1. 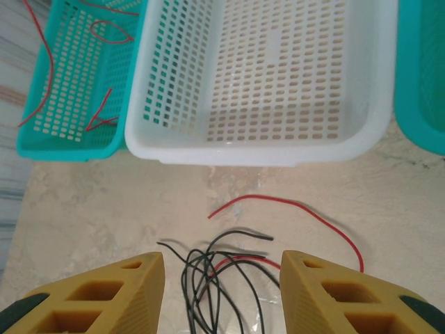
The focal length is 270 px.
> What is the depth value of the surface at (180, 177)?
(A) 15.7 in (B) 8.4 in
(A) 15.7 in
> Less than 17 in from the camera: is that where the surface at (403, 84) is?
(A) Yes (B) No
(A) Yes
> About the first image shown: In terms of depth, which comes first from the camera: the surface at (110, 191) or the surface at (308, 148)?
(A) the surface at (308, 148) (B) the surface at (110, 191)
(A) the surface at (308, 148)
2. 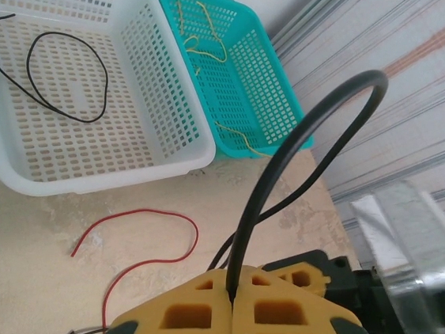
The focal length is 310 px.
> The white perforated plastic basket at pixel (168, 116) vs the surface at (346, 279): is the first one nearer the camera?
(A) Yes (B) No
(B) No
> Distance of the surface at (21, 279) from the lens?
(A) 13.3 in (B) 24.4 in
(A) 13.3 in
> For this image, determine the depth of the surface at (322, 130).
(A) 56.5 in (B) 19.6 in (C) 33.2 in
(C) 33.2 in
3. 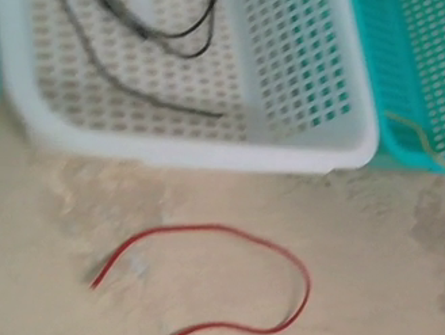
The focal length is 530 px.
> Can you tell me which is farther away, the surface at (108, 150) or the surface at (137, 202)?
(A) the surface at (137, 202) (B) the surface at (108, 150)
(A) the surface at (137, 202)
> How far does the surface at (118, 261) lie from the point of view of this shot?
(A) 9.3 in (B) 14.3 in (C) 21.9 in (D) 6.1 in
(B) 14.3 in
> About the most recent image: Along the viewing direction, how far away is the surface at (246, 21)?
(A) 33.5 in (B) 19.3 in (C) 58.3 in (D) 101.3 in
(B) 19.3 in
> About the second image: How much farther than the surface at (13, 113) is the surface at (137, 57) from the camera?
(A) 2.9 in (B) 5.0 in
(B) 5.0 in
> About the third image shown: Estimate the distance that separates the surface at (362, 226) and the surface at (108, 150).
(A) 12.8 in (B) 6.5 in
(A) 12.8 in
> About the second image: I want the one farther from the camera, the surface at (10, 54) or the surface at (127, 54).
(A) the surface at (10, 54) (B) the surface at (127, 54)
(B) the surface at (127, 54)
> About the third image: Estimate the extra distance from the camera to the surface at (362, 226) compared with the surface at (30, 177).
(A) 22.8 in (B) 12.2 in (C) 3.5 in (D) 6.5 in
(D) 6.5 in
